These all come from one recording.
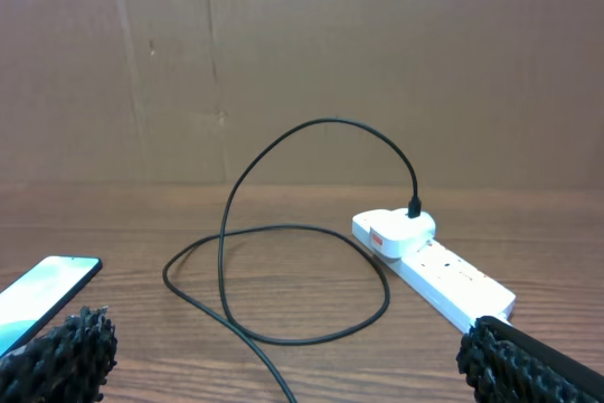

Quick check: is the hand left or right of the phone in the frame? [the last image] right
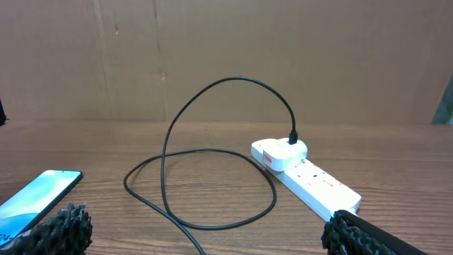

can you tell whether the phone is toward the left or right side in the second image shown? left
